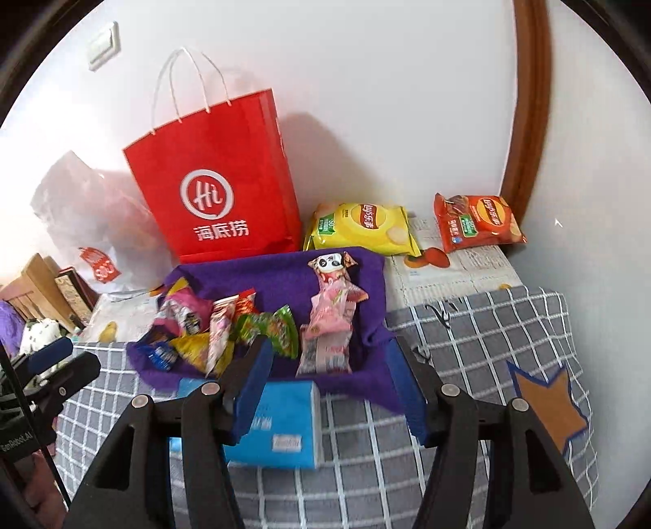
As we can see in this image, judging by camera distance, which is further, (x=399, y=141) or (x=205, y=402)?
(x=399, y=141)

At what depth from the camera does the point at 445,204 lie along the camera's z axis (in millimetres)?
425

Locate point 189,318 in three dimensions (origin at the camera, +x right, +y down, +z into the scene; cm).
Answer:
(-18.7, 5.5, 29.3)

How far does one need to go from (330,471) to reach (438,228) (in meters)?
0.45

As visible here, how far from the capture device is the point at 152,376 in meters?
0.25

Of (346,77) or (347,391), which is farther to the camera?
(346,77)

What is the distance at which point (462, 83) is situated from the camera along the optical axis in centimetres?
30.1

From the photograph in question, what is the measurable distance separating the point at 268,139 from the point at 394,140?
0.24m

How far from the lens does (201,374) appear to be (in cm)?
28.0

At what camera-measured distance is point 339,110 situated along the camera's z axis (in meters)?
0.35

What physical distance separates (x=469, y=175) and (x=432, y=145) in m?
0.11

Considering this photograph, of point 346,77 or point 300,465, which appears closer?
point 300,465

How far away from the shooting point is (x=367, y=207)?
43.3cm

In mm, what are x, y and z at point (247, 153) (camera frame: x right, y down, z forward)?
(-102, -152, 271)

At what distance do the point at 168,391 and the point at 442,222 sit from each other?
524mm

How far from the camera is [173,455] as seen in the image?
0.21 meters

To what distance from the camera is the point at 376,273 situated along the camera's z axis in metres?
0.35

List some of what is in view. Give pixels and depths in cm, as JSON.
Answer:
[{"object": "red paper bag", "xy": [221, 183], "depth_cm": 30.1}, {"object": "panda packet", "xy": [332, 264], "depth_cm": 32.6}, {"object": "purple cloth", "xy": [264, 272], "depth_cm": 39.6}, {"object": "red chip bag", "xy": [475, 224], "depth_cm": 39.9}, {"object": "yellow chip bag", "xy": [362, 224], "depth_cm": 40.8}, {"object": "grey checked cover", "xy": [488, 325], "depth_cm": 29.9}]
